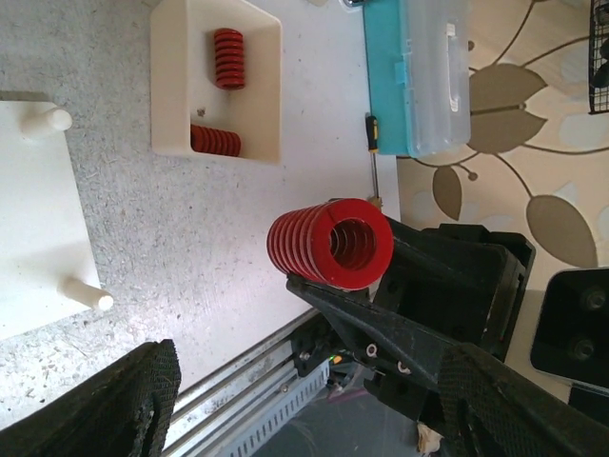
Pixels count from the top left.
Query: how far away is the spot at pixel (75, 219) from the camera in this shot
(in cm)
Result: 28.4 centimetres
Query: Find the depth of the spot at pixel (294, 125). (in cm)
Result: 49.3 centimetres
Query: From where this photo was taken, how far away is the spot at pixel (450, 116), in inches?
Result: 23.1 inches
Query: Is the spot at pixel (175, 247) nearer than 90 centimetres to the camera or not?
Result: yes
